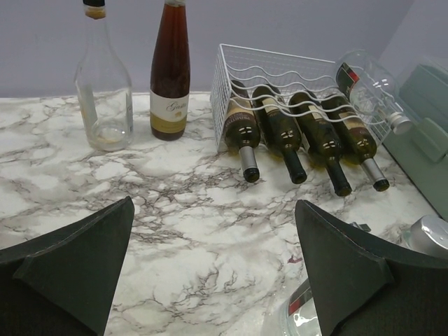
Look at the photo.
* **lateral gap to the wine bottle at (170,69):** left: 0.090 metres
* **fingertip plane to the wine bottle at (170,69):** 0.359 metres
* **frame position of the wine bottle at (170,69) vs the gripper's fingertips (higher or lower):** higher
